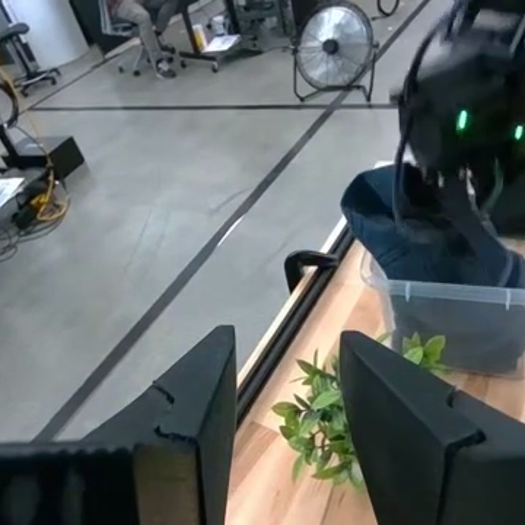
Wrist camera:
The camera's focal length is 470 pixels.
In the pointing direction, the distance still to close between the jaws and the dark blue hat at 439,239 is 34.6 cm.
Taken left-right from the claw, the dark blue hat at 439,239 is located 17.3 cm right.
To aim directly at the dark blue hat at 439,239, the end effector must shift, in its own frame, down.
